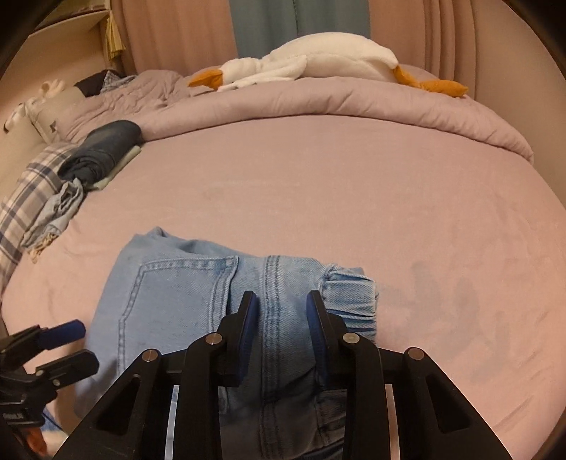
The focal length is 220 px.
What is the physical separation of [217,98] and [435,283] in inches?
22.29

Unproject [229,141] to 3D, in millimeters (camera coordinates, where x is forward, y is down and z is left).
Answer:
(377, -193, 102)

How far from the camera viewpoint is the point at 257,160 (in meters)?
0.310

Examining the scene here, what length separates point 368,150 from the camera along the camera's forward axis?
29.7cm

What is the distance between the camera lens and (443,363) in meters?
0.105

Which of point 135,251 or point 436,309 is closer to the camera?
point 436,309

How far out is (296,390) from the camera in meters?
0.089

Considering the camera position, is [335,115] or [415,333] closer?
[415,333]

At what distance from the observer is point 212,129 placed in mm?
450

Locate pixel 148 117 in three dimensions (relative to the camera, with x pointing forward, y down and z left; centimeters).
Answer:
(45.9, -35.5, 38.1)

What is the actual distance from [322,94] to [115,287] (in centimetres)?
48.6

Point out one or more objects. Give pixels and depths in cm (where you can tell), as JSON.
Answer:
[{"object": "white stuffed goose", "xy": [318, 60], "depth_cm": 44.0}, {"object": "dark rolled clothes", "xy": [103, 152]}]

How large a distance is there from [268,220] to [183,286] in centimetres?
11.8

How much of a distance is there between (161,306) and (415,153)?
38.2 centimetres

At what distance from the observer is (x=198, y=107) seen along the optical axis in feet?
1.438

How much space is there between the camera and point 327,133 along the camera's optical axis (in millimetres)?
349

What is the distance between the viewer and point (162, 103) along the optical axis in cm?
57.2

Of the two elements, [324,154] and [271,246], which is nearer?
[271,246]
